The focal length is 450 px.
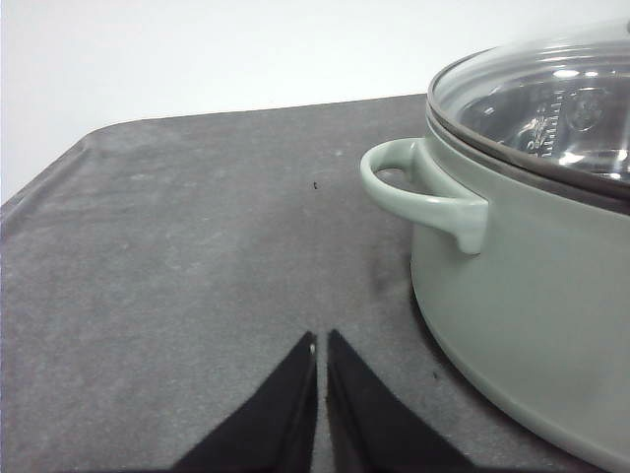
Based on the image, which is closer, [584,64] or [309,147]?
[584,64]

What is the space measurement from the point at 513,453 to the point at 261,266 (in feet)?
0.718

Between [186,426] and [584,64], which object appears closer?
[186,426]

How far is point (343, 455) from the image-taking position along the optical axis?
0.093 meters

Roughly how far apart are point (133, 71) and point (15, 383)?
545mm

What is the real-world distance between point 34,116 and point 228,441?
0.819 m

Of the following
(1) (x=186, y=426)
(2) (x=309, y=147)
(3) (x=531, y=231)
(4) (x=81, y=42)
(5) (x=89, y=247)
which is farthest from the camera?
(4) (x=81, y=42)

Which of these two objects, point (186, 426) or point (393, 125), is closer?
point (186, 426)

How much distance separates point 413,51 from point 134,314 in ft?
1.848

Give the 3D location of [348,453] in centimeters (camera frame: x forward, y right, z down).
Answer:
(8.5, 0.4, 4.1)

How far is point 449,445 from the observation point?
2.92 inches

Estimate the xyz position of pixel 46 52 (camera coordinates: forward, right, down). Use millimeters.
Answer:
(670, -420, -274)

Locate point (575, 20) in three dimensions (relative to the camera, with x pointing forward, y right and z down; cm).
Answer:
(66.9, 37.0, -32.2)

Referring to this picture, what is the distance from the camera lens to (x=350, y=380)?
96 millimetres

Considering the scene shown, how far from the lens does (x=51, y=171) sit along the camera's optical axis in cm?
57.9

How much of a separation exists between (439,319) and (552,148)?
160 millimetres

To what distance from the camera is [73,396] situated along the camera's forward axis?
26.7 cm

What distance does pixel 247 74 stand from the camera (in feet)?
2.280

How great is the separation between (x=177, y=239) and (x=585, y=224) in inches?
13.47

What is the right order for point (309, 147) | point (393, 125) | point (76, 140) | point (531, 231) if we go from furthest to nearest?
1. point (76, 140)
2. point (393, 125)
3. point (309, 147)
4. point (531, 231)

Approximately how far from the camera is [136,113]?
72.3cm

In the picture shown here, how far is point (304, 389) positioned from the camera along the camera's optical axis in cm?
9.3

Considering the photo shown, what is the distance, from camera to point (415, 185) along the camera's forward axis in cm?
21.9
